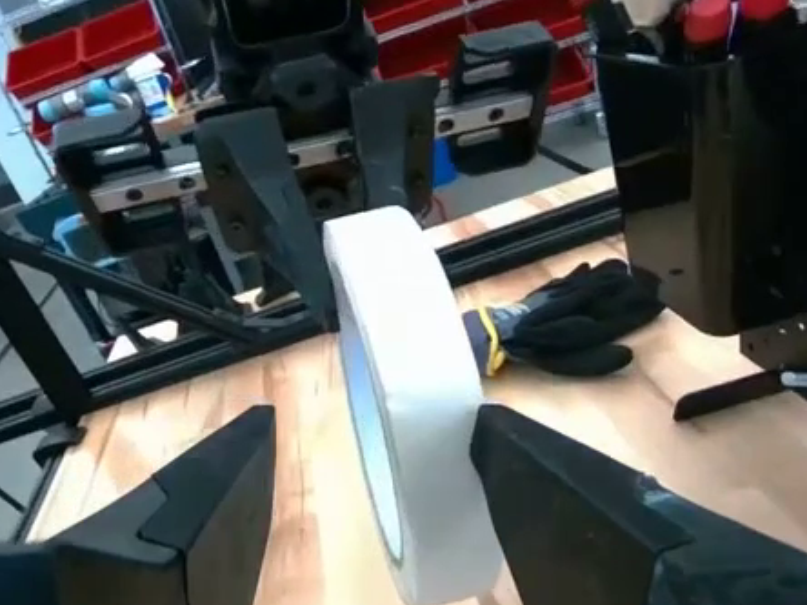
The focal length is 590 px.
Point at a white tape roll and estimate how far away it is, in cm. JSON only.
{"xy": [411, 371], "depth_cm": 10.9}
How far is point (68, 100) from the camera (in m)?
2.287
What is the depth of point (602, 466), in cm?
7.9
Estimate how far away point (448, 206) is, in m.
2.767
